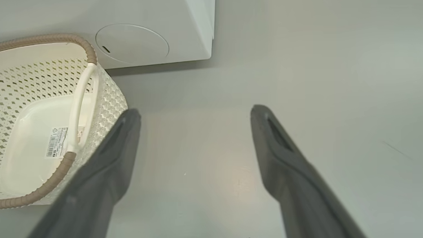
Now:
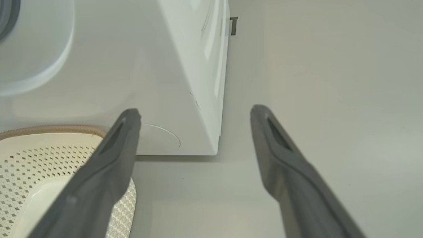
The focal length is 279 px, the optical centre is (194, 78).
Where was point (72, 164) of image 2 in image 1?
[60, 82]
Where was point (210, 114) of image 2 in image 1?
[200, 10]
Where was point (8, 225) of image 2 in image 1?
[0, 151]
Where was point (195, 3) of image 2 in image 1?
out of view
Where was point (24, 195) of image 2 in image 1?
[11, 120]
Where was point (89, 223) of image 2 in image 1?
on the gripper
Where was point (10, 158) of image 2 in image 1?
out of view
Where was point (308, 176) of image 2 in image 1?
on the gripper
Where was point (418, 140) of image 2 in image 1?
out of view
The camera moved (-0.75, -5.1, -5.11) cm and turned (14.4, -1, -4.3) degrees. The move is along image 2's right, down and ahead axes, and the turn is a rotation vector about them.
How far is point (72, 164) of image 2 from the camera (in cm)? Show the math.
Same point in image 1: (60, 82)
Lens distortion: small
With the camera's turn undone = (60, 82) rotated by (-14.4, 1, 4.3) degrees = (59, 143)
Shift in y = 143 − 164 = -21 px
Pixels from centre = 143 − 78 = 65 px
Depth = (focal length × move down − pixels from centre × move ahead) ÷ shift = (279 × (-5.1) − 65 × (-5.11)) ÷ (-21) = (-1422.9 − (-332.15)) ÷ (-21) = -1090.75 ÷ (-21) = 51.9 cm
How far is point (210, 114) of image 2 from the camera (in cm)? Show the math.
Same point in image 1: (200, 10)
Lens distortion: small
With the camera's turn undone = (200, 10) rotated by (-14.4, 1, 4.3) degrees = (207, 82)
Shift in y = 82 − 114 = -32 px
Pixels from centre = 82 − 78 = 4 px
Depth = (focal length × move down − pixels from centre × move ahead) ÷ shift = (279 × (-5.1) − 4 × (-5.11)) ÷ (-32) = (-1422.9 − (-20.44)) ÷ (-32) = -1402.46 ÷ (-32) = 43.8 cm
